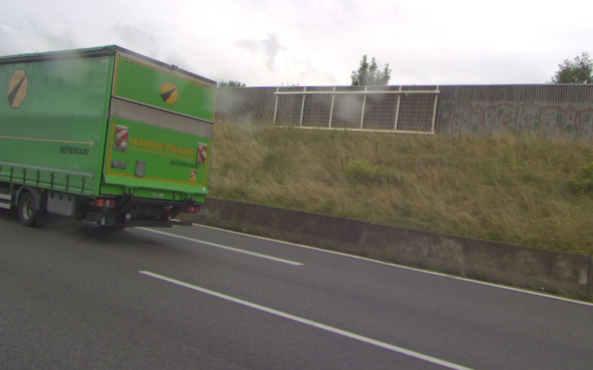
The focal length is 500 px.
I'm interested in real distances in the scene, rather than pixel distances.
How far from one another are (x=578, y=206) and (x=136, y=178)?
12.7 m

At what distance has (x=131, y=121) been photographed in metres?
9.75

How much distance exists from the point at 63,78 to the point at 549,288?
38.5 ft

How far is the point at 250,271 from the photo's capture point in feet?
30.4

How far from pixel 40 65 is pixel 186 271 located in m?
6.45

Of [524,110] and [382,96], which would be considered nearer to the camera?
[524,110]

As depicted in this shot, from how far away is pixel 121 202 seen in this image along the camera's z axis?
9725 mm

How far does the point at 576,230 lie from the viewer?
546 inches

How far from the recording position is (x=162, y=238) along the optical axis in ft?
41.8

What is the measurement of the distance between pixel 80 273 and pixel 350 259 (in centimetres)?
709

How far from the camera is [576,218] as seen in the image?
14.4 metres

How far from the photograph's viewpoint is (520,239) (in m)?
14.4

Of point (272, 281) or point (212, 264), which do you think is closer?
point (272, 281)

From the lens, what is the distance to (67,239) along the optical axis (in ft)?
35.6

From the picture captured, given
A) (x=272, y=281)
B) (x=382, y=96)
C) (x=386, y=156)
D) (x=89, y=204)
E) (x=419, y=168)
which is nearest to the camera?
(x=272, y=281)

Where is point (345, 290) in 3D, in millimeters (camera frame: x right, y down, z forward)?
(848, 1733, 8410)

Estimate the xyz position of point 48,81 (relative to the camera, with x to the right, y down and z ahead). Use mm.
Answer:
(-5288, -2139, 11768)

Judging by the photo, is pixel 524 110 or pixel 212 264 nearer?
pixel 212 264

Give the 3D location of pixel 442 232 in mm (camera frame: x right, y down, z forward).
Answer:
(4816, 1492, 15774)

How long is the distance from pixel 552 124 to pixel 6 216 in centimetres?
1949

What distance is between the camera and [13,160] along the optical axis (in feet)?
40.6

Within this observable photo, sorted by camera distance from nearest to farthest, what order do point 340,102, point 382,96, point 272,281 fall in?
point 272,281 < point 382,96 < point 340,102

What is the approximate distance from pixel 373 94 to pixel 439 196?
9.90m
